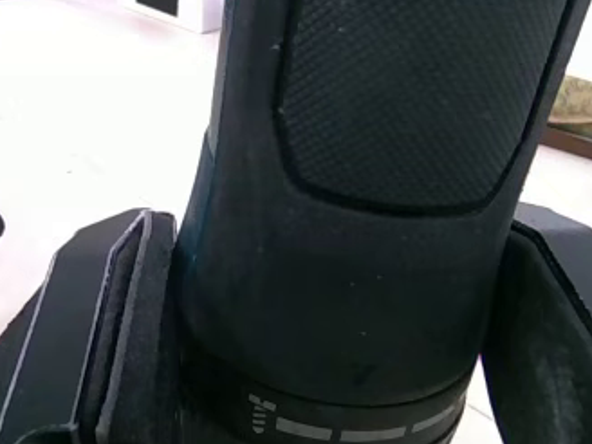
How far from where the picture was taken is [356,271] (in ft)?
0.238

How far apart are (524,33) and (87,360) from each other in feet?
0.164

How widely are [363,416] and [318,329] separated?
13 millimetres

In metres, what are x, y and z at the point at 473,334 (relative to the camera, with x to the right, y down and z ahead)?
(0.020, 0.013, 0.083)

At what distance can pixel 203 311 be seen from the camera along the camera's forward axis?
0.080 metres

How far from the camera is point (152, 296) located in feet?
0.243

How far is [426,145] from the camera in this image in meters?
0.068

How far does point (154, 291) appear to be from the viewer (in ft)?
0.246

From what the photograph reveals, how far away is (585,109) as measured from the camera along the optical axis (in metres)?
0.550

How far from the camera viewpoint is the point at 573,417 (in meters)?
0.069

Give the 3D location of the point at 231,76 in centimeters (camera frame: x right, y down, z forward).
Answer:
(-0.6, -1.4, 6.9)

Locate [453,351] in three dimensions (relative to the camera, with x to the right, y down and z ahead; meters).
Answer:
(0.018, 0.015, 0.082)

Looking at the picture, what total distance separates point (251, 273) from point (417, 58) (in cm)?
2.7

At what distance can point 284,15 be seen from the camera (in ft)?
0.210

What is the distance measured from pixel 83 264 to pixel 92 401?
0.064ft

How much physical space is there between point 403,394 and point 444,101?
0.034 metres

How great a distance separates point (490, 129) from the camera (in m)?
0.070
